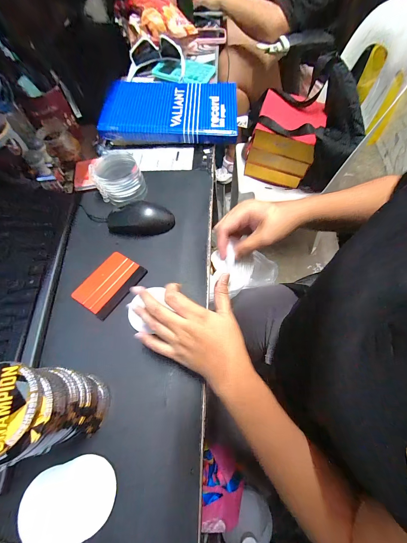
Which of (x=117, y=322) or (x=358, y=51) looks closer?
(x=117, y=322)

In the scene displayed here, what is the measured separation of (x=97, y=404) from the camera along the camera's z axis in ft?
0.871

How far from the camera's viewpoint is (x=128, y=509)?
219 millimetres

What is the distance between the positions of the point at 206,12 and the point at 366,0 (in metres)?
0.571

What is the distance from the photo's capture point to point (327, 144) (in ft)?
2.328

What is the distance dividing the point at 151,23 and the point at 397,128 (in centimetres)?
140.3

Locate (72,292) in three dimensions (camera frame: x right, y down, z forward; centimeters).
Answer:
(-19.9, 3.9, 37.1)

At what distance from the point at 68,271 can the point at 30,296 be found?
0.061 m

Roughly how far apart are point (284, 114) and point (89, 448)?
1004 mm

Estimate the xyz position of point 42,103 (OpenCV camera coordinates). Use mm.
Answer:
(-303, -311, 517)

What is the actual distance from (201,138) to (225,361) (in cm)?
46.9

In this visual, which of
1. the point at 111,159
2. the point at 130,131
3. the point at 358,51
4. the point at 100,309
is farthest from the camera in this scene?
the point at 358,51

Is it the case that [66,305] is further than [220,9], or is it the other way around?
[220,9]

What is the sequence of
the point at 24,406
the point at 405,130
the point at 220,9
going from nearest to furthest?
the point at 24,406 < the point at 220,9 < the point at 405,130

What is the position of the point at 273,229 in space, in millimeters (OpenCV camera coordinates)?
(96, -51, 306)

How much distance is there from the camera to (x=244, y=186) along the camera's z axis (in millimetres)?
873

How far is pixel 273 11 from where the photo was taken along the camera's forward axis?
0.872 m

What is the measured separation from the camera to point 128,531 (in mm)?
208

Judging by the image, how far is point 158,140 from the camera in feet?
1.795

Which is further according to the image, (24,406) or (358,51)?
(358,51)

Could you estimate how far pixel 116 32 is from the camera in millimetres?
781

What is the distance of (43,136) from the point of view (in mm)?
528

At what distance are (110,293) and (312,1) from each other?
1.065m
